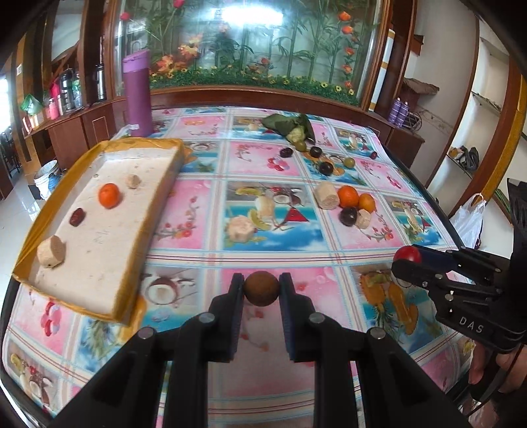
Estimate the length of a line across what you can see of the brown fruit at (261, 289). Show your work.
Real size: about 2.1 cm
Edges: (260, 307), (263, 271)
Size in pixels = sqrt((263 - 260)^2 + (307 - 271)^2) = 36 px
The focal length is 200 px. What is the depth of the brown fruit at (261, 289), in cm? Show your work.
Distance = focal length * real size / size in pixels = 200 * 2.1 / 36 = 11.7 cm
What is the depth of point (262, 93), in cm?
105.8
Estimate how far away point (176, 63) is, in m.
0.865
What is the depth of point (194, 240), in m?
0.220
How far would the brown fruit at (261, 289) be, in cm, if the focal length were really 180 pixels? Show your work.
Distance = focal length * real size / size in pixels = 180 * 2.1 / 36 = 10.5 cm
